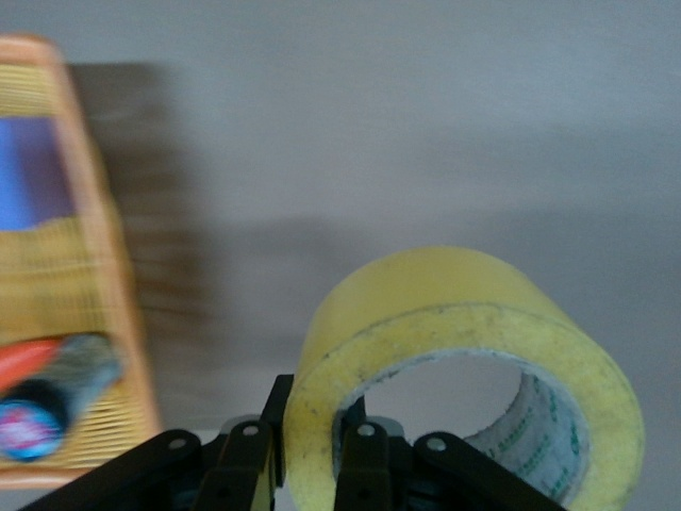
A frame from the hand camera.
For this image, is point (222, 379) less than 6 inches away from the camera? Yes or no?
No
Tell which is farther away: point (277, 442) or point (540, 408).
Point (540, 408)
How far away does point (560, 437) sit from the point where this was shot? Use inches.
5.5 inches
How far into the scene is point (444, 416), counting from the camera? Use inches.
13.7 inches
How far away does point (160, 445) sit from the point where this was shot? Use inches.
4.3 inches
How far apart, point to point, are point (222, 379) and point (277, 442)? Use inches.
8.8 inches
